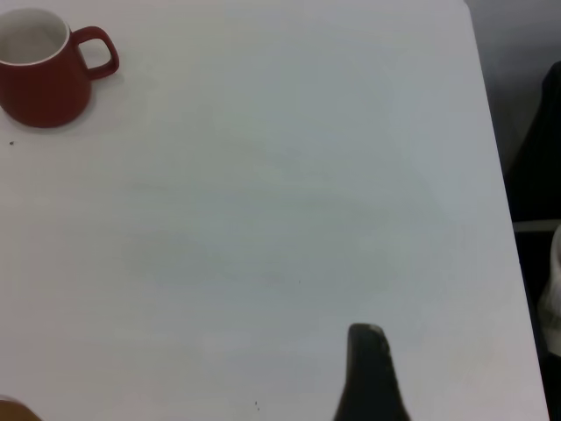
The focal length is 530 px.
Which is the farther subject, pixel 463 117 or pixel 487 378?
pixel 463 117

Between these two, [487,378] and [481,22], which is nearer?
[487,378]

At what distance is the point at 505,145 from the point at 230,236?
27.84 inches

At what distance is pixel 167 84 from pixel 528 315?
43.7cm

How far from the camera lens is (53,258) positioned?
1.599 ft

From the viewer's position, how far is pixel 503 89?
2.977ft

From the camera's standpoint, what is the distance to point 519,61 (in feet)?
2.804

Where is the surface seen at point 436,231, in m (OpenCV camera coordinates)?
(0.159, 0.016, 0.532)

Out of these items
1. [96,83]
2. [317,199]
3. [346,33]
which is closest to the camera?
[317,199]

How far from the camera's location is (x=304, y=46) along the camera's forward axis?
641 mm

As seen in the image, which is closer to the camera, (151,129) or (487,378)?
(487,378)

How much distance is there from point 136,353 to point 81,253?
0.108 meters

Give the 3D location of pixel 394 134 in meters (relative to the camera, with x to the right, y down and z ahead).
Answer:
(0.130, -0.088, 0.587)

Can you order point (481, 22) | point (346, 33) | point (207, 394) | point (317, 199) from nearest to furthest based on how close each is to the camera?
1. point (207, 394)
2. point (317, 199)
3. point (346, 33)
4. point (481, 22)

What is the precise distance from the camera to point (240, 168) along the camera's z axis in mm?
550

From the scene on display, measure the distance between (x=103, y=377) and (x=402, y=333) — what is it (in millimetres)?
258

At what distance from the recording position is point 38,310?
0.464 m

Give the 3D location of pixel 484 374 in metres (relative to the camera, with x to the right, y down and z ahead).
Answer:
(0.180, 0.139, 0.466)

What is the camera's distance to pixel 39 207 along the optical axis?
0.511 m

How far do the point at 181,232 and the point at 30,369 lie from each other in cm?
17.0

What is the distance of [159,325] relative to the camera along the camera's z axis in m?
0.465

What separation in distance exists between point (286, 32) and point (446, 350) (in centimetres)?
40.9

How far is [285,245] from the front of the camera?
1.678 feet
